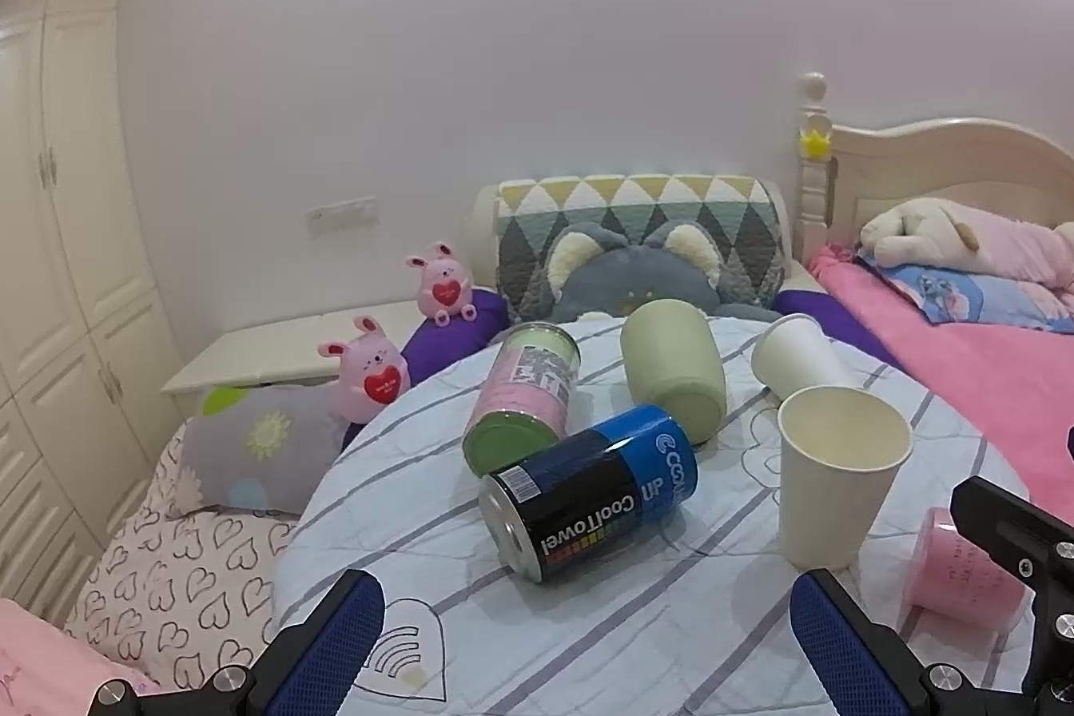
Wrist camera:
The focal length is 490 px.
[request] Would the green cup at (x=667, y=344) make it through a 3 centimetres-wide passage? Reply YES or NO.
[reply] NO
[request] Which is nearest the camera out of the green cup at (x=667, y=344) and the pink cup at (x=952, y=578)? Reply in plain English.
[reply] Of the two, the green cup at (x=667, y=344) and the pink cup at (x=952, y=578), the one nearest the camera is the pink cup.
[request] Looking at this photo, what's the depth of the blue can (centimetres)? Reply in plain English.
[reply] Along the camera's viewing axis, the blue can is 23.6 centimetres out.
